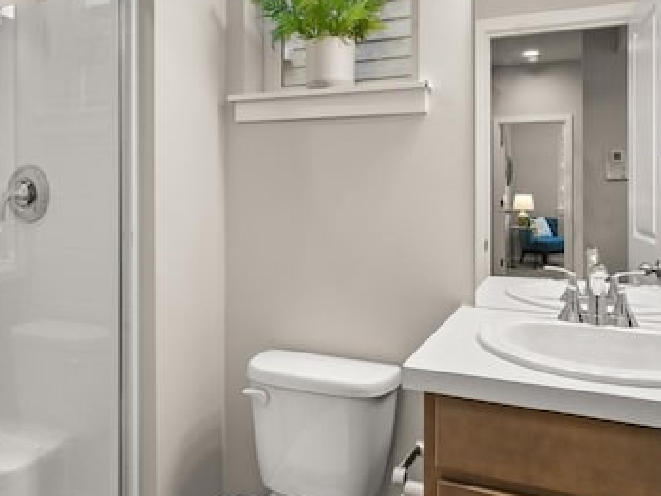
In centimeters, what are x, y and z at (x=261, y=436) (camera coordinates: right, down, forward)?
(-19, 51, 163)

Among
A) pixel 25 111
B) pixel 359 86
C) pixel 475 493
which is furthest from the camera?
pixel 359 86

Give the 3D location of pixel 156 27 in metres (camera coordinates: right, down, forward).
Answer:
(-0.48, -0.61, 1.52)

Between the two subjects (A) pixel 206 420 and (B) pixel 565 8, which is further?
(A) pixel 206 420

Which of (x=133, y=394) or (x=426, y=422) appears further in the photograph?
(x=133, y=394)

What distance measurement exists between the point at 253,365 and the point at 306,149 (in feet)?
2.16

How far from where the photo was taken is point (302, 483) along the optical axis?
1.59m

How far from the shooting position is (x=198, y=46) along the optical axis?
1690mm

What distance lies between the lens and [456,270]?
1.62 m

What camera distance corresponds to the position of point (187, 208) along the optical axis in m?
1.69

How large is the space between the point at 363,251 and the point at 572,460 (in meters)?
0.84

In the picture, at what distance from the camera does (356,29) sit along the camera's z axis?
165 cm

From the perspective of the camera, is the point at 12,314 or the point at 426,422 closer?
the point at 426,422

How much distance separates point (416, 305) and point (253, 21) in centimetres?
104

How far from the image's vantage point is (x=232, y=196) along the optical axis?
1.87 m

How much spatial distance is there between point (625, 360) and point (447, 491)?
509 millimetres

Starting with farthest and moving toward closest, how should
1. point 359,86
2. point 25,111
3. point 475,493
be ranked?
point 359,86 > point 25,111 > point 475,493

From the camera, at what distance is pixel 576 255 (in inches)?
60.3

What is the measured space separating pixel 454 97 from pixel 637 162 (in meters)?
0.49

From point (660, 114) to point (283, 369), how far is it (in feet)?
3.83

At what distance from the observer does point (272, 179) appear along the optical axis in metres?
1.81

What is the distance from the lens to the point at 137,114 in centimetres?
156

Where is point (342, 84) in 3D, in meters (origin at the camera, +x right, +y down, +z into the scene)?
(0.04, -0.49, 1.67)
